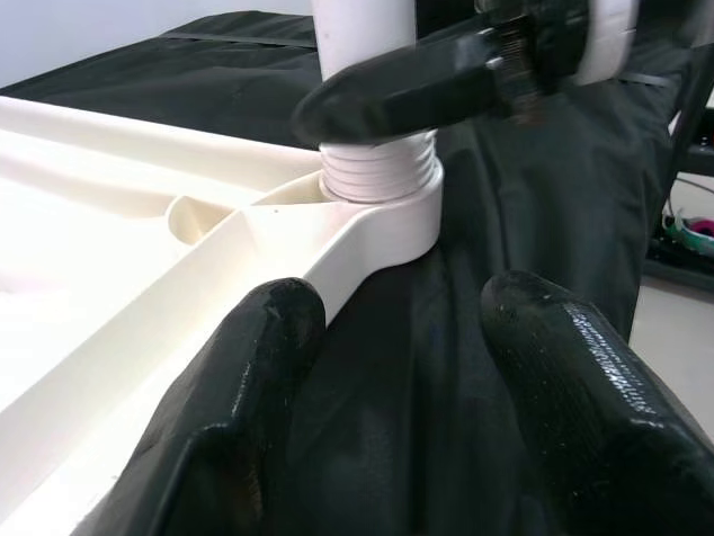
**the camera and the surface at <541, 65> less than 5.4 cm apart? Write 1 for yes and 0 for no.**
0

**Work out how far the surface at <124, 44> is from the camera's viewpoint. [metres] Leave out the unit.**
0.588

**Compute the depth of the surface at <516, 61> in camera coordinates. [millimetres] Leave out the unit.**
129

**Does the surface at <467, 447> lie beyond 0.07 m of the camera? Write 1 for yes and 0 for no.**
1

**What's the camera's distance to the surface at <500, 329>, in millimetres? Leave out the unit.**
87

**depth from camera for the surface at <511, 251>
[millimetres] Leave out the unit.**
201

